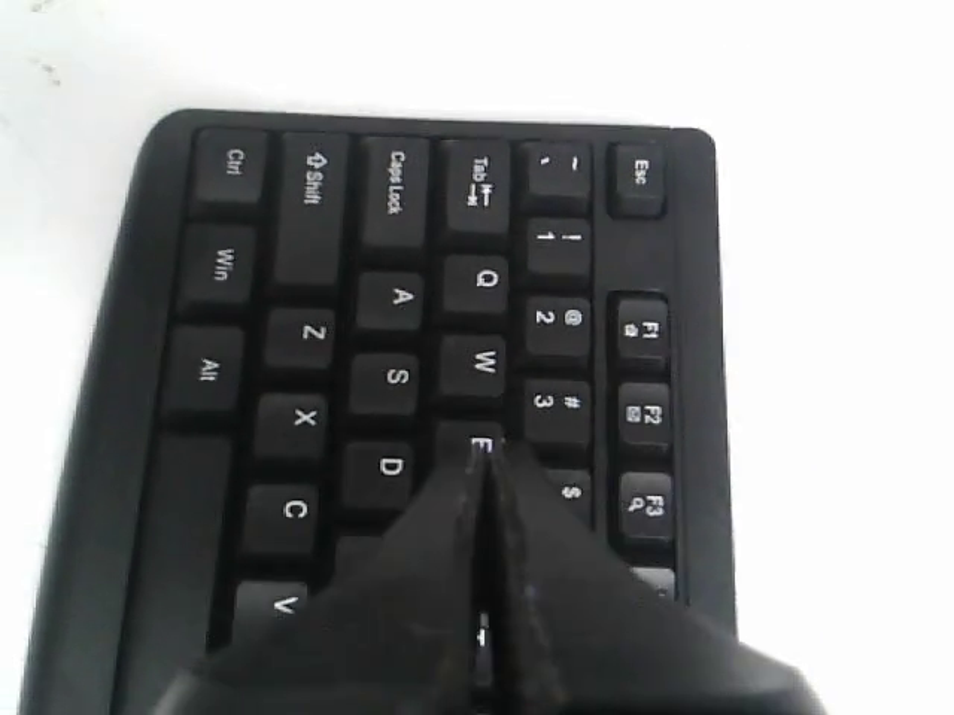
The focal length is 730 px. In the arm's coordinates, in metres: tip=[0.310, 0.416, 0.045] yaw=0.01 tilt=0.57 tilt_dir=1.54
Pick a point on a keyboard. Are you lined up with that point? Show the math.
Keyboard: pixel (395, 297)
Spot straight below the gripper: (472, 522)
Gap right in the image ~ -0.018 m
Gap up in the image ~ 0.048 m
Image right, in the arm's axes = (cos(yaw), sin(yaw)) = (cos(0.01), sin(0.01)) = (1.000, 0.010)
Image up, in the arm's axes = (-sin(yaw), cos(yaw)) = (-0.010, 1.000)
Move = gap right * image right + gap up * image up = -0.018 * (1.000, 0.010) + 0.048 * (-0.010, 1.000) = (-0.018, 0.048) m
Goal = tip + move = (0.310, 0.416) + (-0.018, 0.048) = (0.292, 0.464) m
Distance to move = sqrt((-0.018)**2 + 0.048**2) = 0.051 m
Lined up (within 0.02 m)? 0.051 >= 0.02, so no
